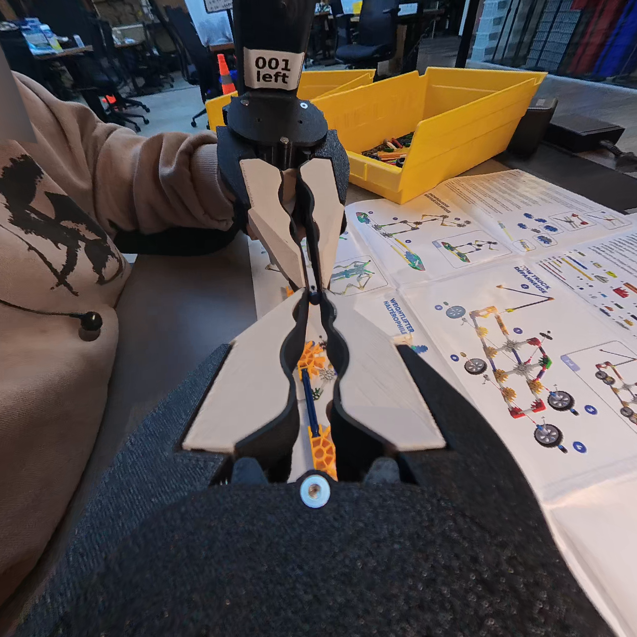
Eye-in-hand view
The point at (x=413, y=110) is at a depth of 53.2 cm.
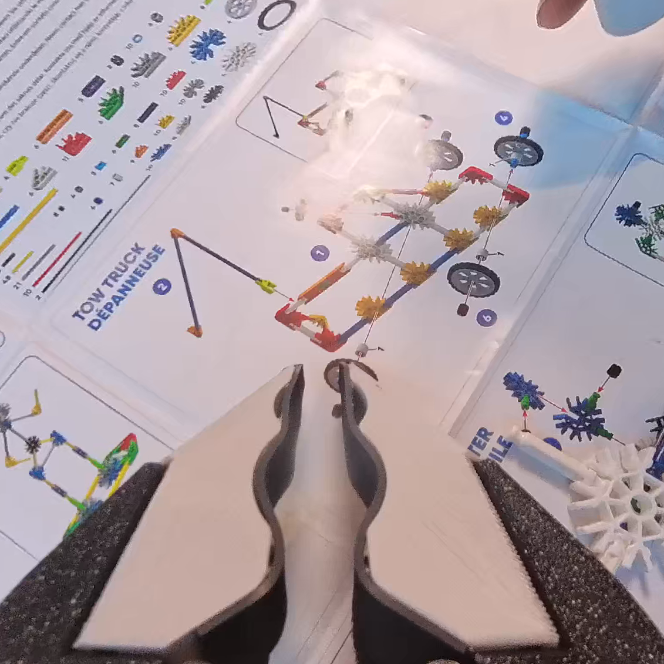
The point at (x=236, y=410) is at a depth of 11.1 cm.
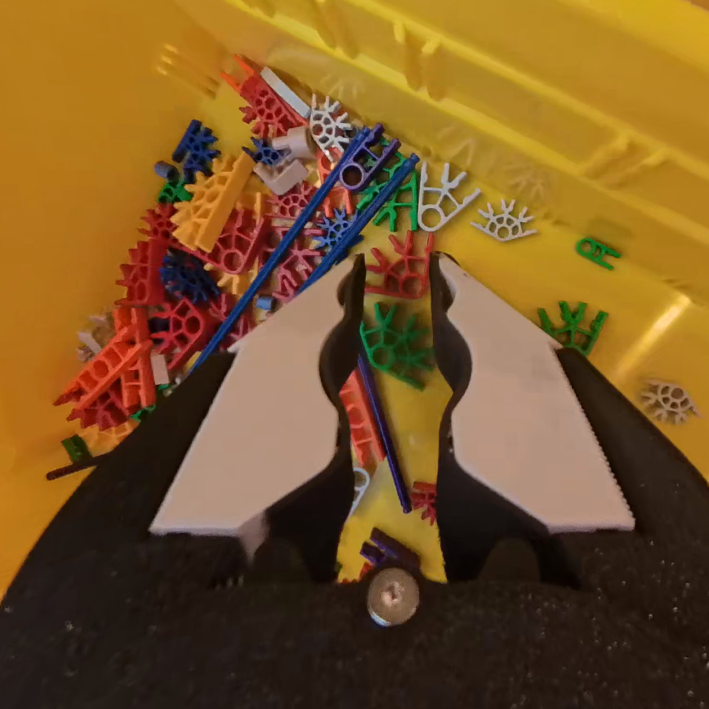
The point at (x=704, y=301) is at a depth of 13.7 cm.
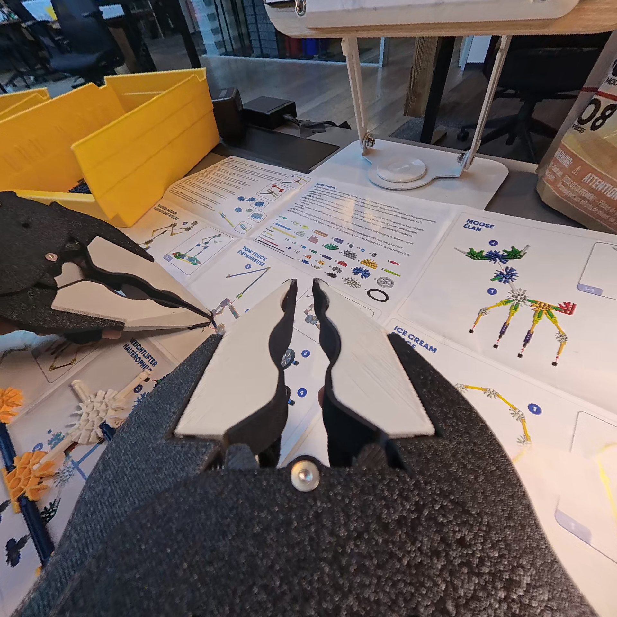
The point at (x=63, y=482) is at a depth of 17.1 cm.
